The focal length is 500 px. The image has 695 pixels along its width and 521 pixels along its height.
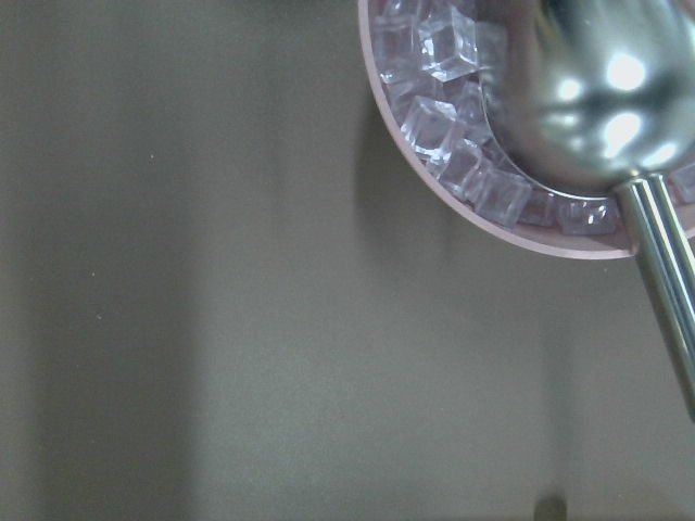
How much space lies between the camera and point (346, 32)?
0.285 metres

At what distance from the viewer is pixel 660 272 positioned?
7.58 inches

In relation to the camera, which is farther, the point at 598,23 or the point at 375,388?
the point at 375,388

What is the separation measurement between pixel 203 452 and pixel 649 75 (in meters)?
0.297

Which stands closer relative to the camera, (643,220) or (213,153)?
(643,220)

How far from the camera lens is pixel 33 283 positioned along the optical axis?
284mm

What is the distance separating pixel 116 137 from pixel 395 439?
0.242 metres

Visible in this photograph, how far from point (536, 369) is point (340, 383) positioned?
12.4cm

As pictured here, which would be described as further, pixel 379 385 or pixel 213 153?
pixel 379 385

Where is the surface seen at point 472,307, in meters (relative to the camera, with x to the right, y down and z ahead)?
(0.076, 0.030, 0.307)

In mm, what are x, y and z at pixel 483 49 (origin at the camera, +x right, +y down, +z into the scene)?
(61, -95, 227)

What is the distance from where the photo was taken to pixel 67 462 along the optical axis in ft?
0.971

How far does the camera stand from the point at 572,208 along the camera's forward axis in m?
0.232

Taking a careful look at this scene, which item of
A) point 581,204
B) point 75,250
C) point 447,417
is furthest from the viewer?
point 447,417

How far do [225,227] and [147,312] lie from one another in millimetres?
67

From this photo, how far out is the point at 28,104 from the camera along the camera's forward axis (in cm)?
27.5

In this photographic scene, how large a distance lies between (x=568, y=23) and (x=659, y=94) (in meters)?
0.045

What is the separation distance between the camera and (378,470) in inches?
12.30

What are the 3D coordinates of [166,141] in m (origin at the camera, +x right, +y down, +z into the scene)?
(-0.103, -0.066, 0.283)

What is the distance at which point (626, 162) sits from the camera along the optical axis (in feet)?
0.646

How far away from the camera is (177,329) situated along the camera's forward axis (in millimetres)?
294

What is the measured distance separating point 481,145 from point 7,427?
0.306m

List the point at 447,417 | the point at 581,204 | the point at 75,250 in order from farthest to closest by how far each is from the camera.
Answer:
the point at 447,417 > the point at 75,250 > the point at 581,204
